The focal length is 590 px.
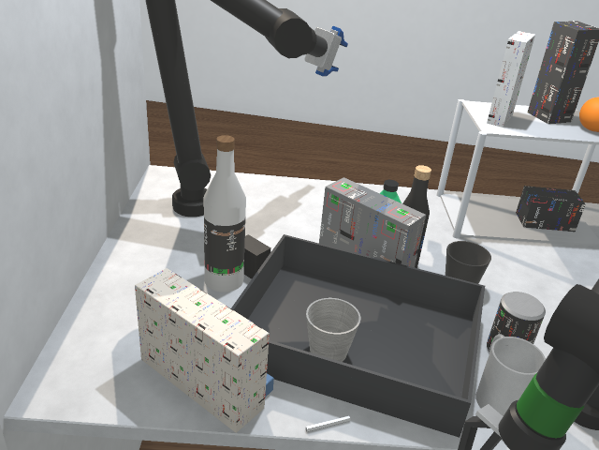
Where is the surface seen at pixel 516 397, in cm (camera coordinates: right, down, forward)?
(32.7, 25.9, 87.7)

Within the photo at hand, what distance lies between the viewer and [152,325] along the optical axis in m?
0.895

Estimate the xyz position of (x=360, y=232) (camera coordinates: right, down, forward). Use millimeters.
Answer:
(122, 14, 1164)

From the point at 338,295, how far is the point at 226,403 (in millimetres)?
368

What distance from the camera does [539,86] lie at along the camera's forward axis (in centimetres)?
131.1

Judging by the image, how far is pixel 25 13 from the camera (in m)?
0.816

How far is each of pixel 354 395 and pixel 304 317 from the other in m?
0.210

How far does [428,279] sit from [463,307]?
88 millimetres

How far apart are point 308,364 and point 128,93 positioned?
76.7cm

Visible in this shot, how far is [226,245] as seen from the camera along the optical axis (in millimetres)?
1070

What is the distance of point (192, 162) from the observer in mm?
1281

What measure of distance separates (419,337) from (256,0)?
26.43 inches

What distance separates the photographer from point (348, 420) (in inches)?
34.78

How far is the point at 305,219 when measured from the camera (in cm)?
137.6

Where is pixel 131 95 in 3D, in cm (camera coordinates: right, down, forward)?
(-38.2, -29.5, 134.3)

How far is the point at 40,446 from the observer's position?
994 millimetres

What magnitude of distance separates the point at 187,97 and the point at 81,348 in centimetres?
54.0

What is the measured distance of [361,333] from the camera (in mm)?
1053
